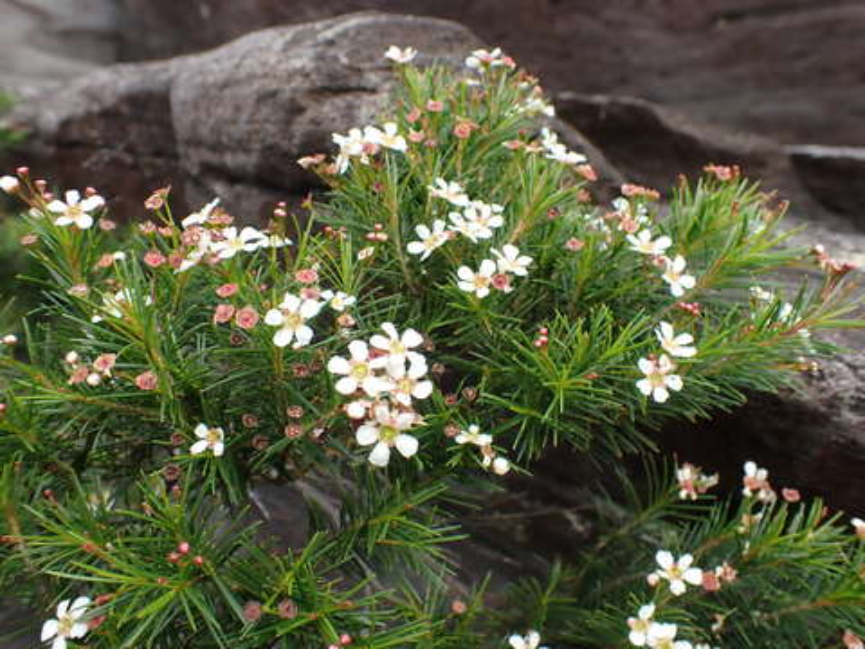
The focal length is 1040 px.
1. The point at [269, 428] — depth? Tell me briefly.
Maybe 26.2 centimetres.
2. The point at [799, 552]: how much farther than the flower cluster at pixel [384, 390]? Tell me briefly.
The gap is 5.6 centimetres.
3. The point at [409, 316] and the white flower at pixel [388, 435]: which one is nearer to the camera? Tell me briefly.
I'd say the white flower at pixel [388, 435].
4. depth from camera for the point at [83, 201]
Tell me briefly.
I'd say 26.1 centimetres.
